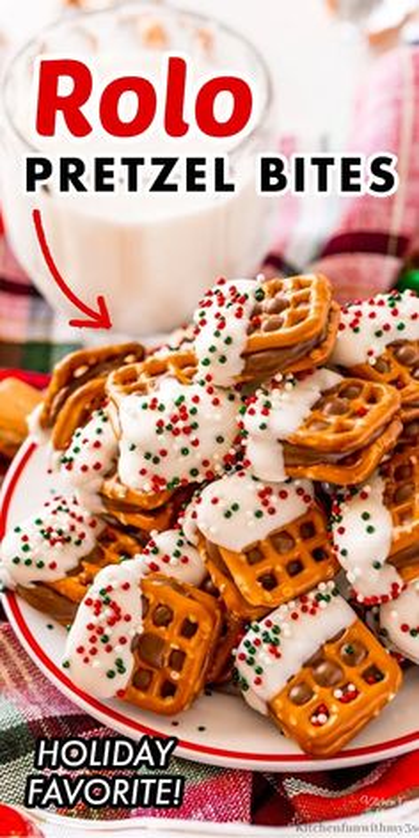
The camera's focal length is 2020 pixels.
Input: Estimate the actual length of the drizzled white chocolate located at <107, 631>. (in centimetres) Roughly is fine.
Output: 3 centimetres
